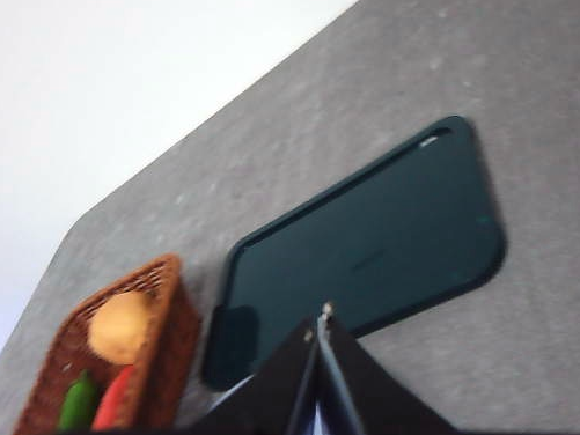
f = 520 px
How far is the surface at [557, 293] from where the picture was taken in m? Just the number. 0.268
quick check: the surface at [184, 87] or the potato at [123, 325] closer to cam? potato at [123, 325]
What distance is there between the surface at [54, 421] and the potato at [123, 325] in m? Just the number. 0.140
How far is the surface at [413, 22] from me, looking through this camera in m? Just the number. 0.564
Where along the depth axis is the surface at [357, 319], counting from the camera in m? Just the number. 0.353
